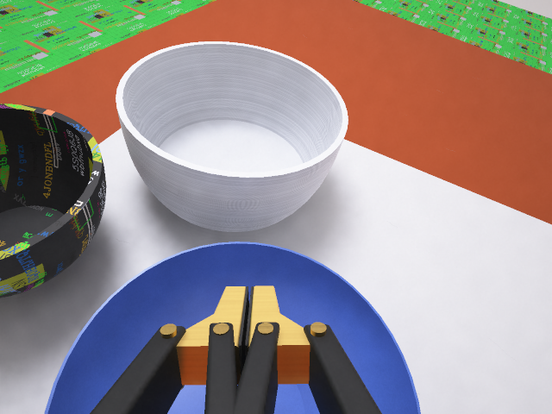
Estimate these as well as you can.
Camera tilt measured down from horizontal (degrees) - 49 degrees
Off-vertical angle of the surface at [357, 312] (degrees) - 18 degrees
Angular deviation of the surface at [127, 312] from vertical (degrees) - 25 degrees
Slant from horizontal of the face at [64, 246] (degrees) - 84 degrees
